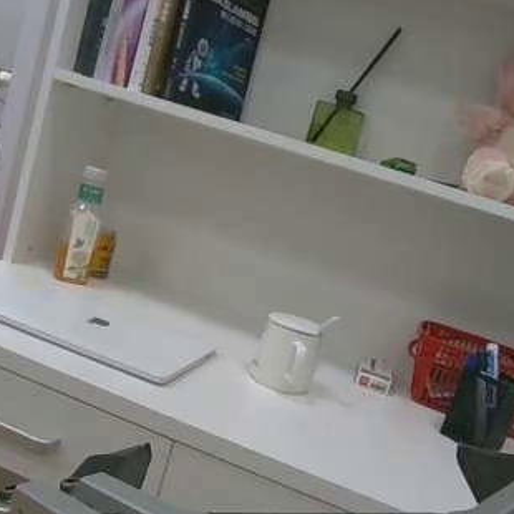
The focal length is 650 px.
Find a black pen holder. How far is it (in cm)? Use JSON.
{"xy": [483, 403], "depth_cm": 90.5}
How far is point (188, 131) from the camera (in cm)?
125.0
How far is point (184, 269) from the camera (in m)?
1.295
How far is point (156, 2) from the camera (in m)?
1.049
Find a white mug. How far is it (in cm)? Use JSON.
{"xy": [286, 353], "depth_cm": 89.6}
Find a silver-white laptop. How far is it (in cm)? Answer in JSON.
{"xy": [93, 334], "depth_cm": 86.3}
